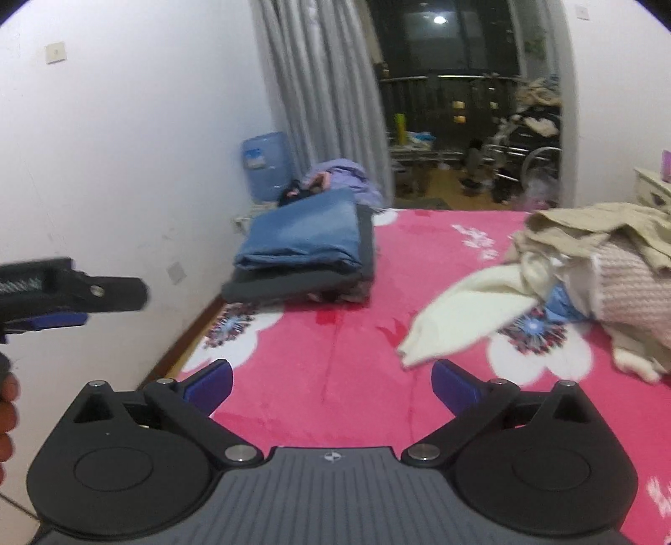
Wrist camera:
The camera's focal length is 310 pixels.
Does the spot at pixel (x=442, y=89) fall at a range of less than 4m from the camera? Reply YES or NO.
YES.
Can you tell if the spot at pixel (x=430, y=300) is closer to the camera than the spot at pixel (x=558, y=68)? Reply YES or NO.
YES.
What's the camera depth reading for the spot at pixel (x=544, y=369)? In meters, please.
0.37m.
